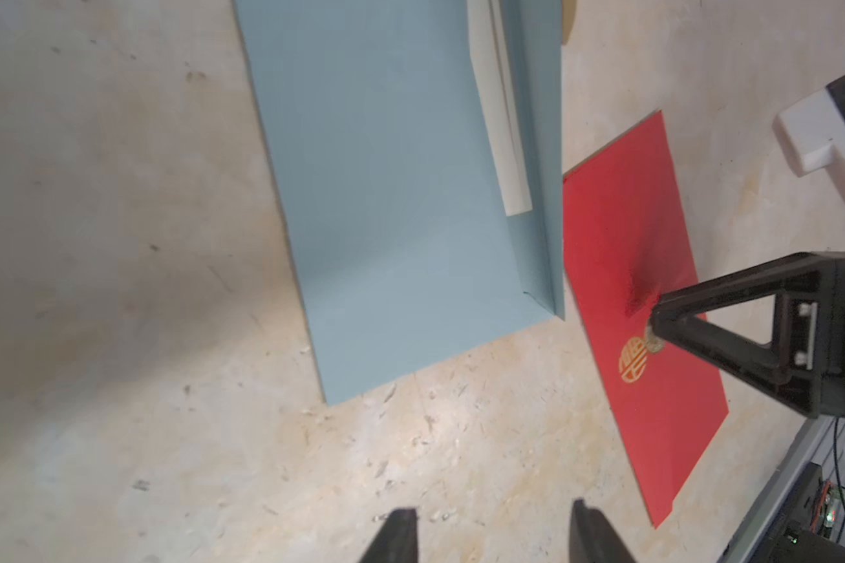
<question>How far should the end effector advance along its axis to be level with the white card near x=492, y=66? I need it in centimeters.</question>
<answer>13.4 centimeters</answer>
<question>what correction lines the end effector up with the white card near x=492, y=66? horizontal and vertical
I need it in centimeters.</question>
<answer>0.4 centimeters to the right, then 7.9 centimeters up</answer>
